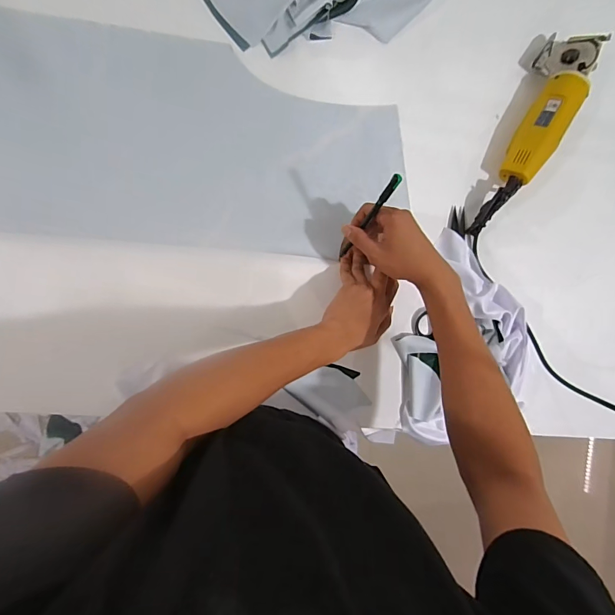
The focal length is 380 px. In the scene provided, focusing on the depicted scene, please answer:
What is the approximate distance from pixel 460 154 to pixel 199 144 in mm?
407

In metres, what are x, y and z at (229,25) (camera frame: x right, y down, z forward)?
(-0.110, -0.397, 0.542)

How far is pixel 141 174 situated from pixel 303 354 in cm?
38.0

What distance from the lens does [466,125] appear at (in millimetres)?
608

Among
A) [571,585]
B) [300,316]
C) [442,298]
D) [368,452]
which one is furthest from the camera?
[368,452]

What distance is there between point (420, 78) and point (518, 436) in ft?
1.730

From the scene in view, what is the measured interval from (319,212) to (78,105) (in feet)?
1.203

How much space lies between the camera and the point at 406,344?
0.585 metres

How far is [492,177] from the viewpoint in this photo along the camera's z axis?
0.611m

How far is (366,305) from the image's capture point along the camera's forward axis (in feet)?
1.666

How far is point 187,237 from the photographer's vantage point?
1.951ft

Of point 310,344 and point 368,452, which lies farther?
point 368,452

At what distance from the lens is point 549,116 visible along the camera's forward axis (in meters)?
0.570

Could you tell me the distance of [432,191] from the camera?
60.4 centimetres

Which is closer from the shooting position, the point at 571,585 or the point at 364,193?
the point at 571,585

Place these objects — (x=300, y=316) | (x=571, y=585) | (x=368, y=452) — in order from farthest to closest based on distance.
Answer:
1. (x=368, y=452)
2. (x=300, y=316)
3. (x=571, y=585)

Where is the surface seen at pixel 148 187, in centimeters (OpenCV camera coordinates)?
(-24.0, -18.1, 58.2)

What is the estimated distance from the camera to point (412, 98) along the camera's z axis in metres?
0.596

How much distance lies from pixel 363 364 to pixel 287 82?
43.6 centimetres

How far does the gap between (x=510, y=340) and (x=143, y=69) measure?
65.8cm

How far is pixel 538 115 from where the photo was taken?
1.920ft

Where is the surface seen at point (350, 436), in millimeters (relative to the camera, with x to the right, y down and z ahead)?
(158, 480, 1428)

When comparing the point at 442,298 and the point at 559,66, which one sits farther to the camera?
the point at 559,66
